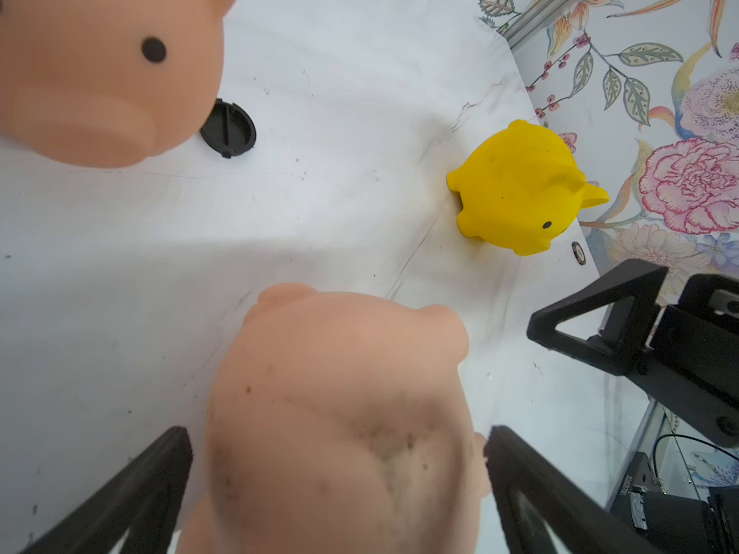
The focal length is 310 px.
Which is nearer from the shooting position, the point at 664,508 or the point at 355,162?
the point at 355,162

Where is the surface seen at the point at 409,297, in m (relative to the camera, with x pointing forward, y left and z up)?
(0.257, -0.031, -0.015)

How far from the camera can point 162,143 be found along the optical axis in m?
0.117

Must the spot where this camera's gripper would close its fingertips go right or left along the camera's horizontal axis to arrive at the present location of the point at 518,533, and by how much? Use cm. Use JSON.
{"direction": "right", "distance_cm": 4.8}

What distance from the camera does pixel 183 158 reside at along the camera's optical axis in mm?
164

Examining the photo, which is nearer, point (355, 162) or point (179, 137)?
point (179, 137)

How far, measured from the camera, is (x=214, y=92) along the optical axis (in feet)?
0.403

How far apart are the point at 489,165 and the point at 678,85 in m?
0.529

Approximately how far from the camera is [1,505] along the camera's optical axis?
0.095m

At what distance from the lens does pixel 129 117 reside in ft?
0.315

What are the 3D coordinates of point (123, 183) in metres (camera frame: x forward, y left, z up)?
(0.141, 0.122, 0.044)

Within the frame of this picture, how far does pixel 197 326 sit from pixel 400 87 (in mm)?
312

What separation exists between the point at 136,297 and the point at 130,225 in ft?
0.110

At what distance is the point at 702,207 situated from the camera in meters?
0.571

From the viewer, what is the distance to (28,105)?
0.080 meters

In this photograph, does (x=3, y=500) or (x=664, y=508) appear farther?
(x=664, y=508)

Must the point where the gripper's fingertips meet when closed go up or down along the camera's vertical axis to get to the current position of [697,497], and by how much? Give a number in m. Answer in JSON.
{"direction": "down", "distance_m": 0.312}

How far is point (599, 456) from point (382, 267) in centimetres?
37.5

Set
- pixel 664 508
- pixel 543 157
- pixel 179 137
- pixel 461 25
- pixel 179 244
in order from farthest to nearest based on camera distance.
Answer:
pixel 461 25
pixel 664 508
pixel 543 157
pixel 179 244
pixel 179 137

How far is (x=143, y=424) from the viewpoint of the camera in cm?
12.5

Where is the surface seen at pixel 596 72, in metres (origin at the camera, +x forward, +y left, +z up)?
(0.639, -0.436, 0.373)

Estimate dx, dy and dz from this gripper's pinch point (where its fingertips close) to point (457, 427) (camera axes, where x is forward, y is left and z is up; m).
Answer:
(0.003, -0.036, 0.005)

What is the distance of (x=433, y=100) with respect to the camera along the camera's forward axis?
0.382 metres

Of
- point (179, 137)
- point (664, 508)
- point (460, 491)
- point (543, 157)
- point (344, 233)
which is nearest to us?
point (460, 491)

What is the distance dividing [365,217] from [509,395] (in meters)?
0.213

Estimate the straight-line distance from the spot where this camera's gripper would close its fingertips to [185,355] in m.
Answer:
0.093

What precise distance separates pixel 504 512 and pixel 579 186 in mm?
261
